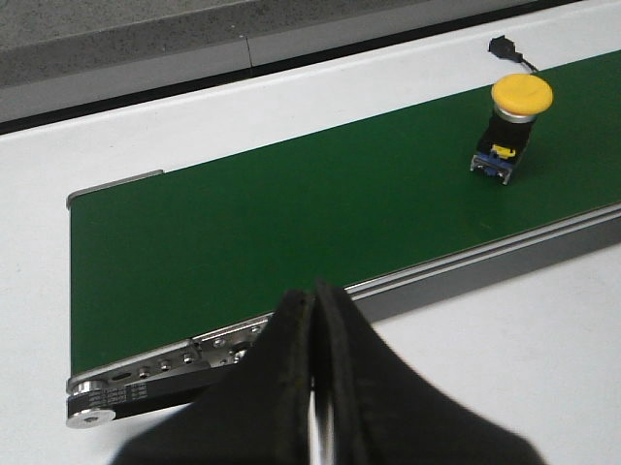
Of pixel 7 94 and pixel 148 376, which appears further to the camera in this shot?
pixel 7 94

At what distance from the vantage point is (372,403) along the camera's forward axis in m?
0.067

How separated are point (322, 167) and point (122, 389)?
21.2 cm

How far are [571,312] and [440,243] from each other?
0.412 ft

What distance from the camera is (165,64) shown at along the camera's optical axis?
52.8 centimetres

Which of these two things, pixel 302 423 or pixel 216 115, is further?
pixel 216 115

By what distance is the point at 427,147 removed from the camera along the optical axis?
0.388 m

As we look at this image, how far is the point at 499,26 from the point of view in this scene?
592 millimetres

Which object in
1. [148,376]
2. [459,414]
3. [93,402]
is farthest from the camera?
[148,376]

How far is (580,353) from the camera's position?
34.7 centimetres

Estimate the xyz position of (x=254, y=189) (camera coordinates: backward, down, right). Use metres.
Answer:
(-0.376, -0.017, -0.045)

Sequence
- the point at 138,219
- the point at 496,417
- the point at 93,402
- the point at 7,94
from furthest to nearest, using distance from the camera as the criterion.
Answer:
the point at 7,94 → the point at 138,219 → the point at 496,417 → the point at 93,402

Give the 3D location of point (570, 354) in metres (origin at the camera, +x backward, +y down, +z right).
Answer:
(-0.348, 0.104, 0.187)

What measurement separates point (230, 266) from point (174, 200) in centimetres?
8.1

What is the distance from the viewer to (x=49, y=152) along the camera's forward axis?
512 mm

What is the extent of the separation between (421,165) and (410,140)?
28 millimetres

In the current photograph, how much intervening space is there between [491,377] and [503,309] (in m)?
0.055

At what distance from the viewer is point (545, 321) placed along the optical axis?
0.363 m

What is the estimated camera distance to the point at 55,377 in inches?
14.38

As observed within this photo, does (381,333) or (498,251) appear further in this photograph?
(381,333)

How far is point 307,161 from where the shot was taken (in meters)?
0.389

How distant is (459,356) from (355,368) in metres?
0.304

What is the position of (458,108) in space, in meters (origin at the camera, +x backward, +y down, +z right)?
(-0.413, -0.089, 0.127)
